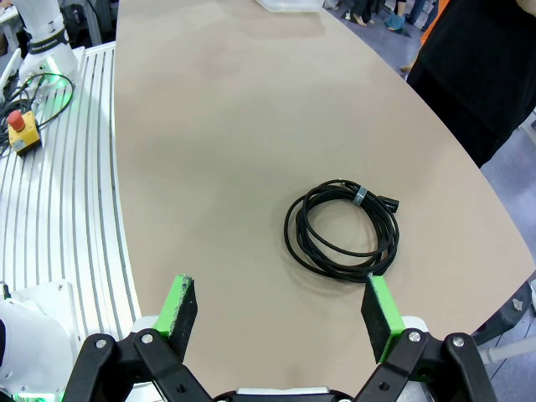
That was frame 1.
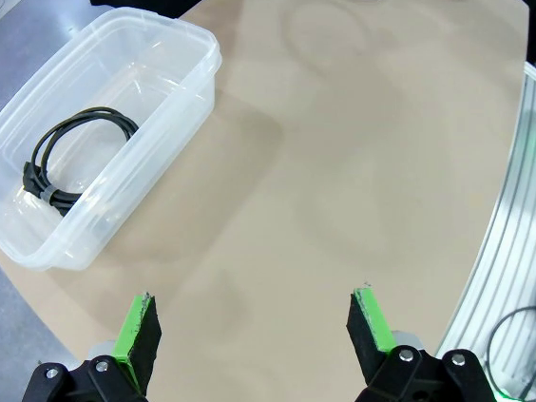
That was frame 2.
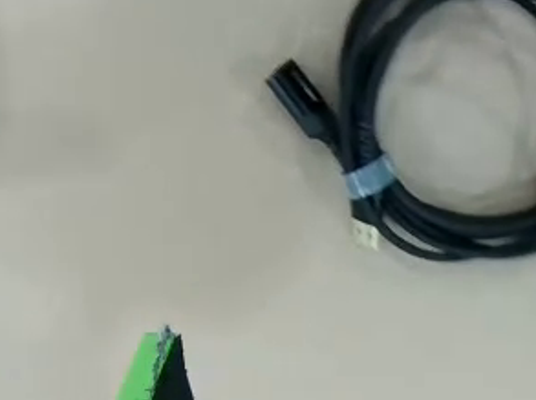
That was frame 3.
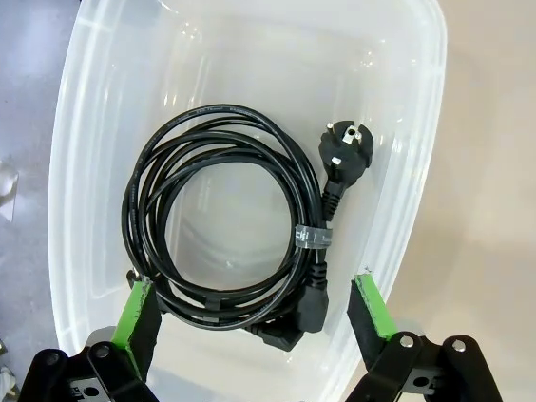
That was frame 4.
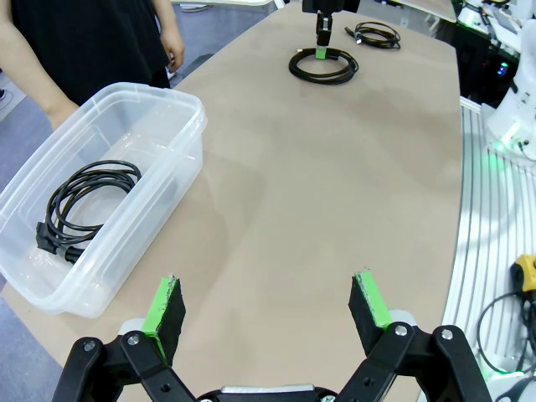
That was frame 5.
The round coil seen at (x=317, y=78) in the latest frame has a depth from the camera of 590 mm.
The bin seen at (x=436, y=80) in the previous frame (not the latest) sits 148 mm from the camera.
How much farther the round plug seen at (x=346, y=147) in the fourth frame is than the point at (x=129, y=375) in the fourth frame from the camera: 140 mm.
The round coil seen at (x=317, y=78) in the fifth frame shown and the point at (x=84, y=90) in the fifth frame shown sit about 549 mm from each other.
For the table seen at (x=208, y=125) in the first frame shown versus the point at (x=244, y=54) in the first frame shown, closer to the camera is the table seen at (x=208, y=125) in the first frame shown.
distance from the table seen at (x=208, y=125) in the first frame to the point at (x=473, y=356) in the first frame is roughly 441 mm
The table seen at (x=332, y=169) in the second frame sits 426 mm from the camera.
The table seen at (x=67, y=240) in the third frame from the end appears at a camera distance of 282 mm.
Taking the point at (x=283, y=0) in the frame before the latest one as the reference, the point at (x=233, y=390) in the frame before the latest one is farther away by 145 mm.
